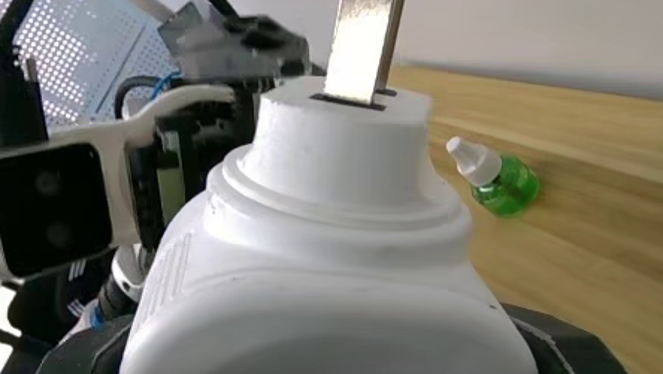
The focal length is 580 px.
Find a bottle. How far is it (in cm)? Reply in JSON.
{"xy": [503, 181], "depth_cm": 44.8}
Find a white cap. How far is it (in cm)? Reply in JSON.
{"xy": [481, 163], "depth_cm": 42.9}
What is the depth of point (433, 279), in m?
0.073
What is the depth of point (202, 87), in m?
0.206
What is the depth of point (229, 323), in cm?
6.8
